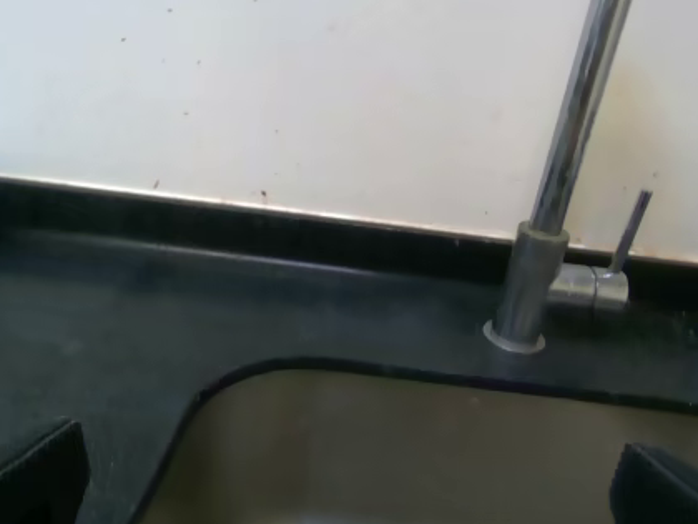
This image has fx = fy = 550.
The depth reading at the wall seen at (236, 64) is 46.2 centimeters.
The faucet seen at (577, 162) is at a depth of 36.9 centimeters.
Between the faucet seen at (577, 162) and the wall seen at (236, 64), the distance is 28.5 centimeters.
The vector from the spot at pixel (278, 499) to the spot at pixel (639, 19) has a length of 45.9 centimeters.
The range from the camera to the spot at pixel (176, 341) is 39.9 centimeters.
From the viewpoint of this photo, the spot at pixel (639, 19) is 43.6 centimeters away.
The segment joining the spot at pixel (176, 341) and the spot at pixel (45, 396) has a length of 9.2 centimeters.
